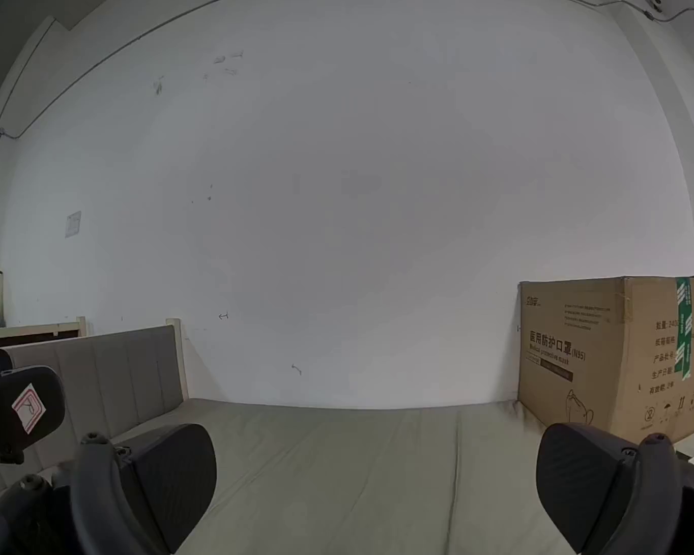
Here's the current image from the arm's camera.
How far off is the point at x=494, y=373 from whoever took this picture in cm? About 104.4 cm.
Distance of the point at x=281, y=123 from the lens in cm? About 123.6 cm.
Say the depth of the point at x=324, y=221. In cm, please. About 118.0 cm.
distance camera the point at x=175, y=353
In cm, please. About 119.4 cm.
